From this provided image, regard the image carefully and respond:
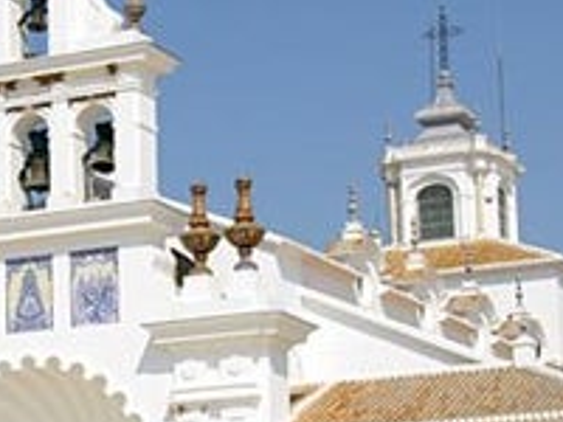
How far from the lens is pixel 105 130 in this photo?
44423 millimetres

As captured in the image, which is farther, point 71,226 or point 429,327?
point 429,327

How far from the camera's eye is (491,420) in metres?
40.7

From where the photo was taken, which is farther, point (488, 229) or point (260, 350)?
point (488, 229)

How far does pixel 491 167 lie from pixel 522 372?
29805 millimetres

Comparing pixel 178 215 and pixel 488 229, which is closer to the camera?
pixel 178 215

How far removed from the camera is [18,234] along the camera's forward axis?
4388 centimetres

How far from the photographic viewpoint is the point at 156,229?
43.1 meters

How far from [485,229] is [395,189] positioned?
3159mm

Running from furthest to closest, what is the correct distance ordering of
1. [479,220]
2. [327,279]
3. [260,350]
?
[479,220], [327,279], [260,350]

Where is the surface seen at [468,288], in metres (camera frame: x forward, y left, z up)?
(62.19, -4.86, -2.02)

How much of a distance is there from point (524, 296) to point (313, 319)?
15.6 meters

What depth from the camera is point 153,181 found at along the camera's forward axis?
43784 millimetres

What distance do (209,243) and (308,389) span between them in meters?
3.94

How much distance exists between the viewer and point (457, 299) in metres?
61.6

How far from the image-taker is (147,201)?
141 feet

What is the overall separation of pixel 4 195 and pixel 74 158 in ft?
5.08

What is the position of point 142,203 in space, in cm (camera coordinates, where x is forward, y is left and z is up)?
(4288, 252, 13)

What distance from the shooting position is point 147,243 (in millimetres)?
43188

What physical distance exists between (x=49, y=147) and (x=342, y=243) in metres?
15.3

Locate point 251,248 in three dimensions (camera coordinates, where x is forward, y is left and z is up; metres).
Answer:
(42.61, 0.53, -0.68)

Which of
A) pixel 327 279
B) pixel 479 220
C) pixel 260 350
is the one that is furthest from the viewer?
pixel 479 220

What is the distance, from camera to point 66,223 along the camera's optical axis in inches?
1713
